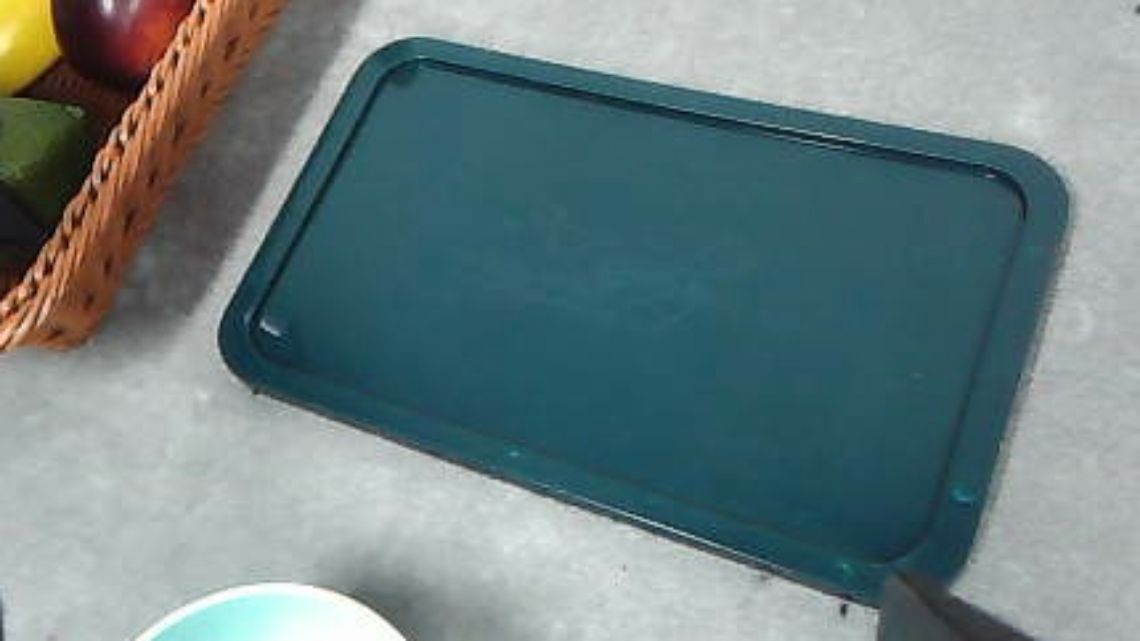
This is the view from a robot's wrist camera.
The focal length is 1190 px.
<question>A vertical line starts at the photo's centre and slides sideways. To cross the basket located at 141,147 before reaching a side edge, which way should it slide, right or left?</question>
<answer>Left</answer>
<question>Sharing only one half of the picture, right or left, which half would mostly leave out the basket located at 141,147?</question>
<answer>Right</answer>
<question>Which way should the avocado slide to reach the nearer side edge of the photo, left or right?</question>
<answer>Left</answer>
